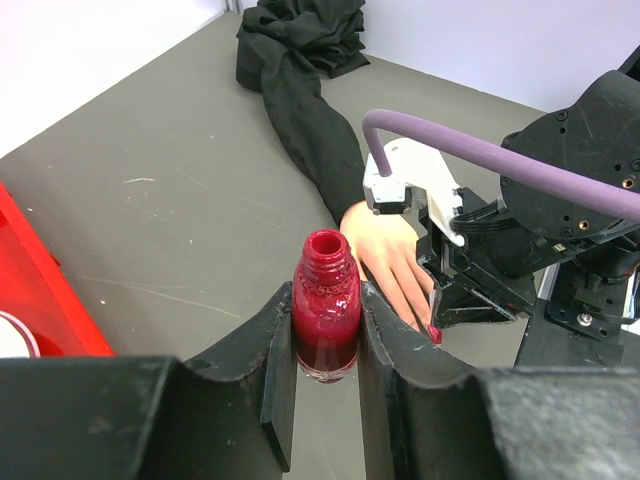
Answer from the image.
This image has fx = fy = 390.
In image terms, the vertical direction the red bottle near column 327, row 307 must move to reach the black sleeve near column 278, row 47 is up.
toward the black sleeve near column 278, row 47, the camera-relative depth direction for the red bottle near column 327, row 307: farther
